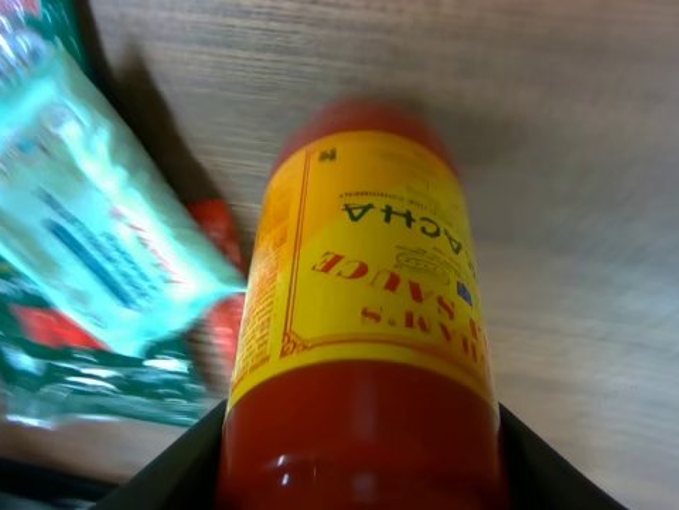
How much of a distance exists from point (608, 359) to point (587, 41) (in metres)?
0.145

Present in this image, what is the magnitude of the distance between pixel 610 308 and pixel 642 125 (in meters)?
0.082

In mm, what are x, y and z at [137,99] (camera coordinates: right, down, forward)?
(-85, -66, 199)

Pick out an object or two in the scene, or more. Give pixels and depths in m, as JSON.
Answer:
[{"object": "sauce bottle", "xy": [361, 255], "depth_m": 0.081}]

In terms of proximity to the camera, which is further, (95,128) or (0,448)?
(0,448)

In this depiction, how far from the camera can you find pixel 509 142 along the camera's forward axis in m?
0.173

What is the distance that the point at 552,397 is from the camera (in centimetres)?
23.3

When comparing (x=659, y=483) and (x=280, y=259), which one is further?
(x=659, y=483)

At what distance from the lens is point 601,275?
0.192 metres

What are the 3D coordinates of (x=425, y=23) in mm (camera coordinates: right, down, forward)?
(30, -81, 159)

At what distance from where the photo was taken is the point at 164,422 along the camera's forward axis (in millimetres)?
297

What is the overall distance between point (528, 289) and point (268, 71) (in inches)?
5.71

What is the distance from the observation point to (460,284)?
8.6 cm

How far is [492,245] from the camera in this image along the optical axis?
19.7 cm

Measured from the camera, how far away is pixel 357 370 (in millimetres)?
67

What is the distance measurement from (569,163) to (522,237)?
0.036 meters

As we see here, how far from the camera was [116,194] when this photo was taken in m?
0.191

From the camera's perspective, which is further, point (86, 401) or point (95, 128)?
point (86, 401)
